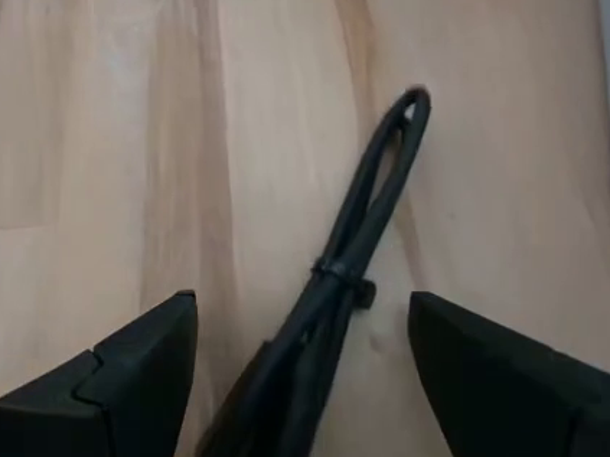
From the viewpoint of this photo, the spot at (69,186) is 5in away.
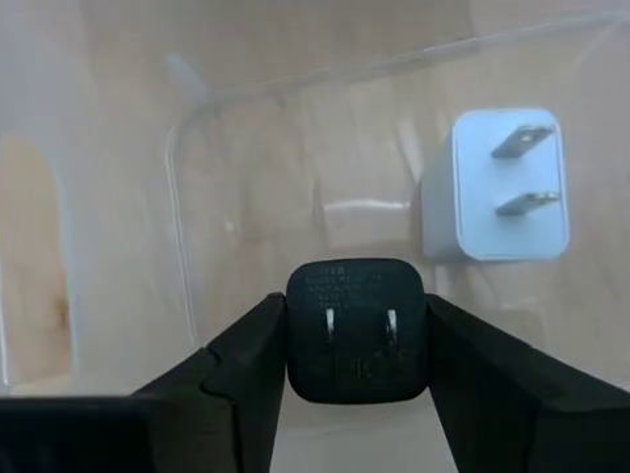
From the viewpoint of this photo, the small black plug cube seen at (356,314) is 3in away.
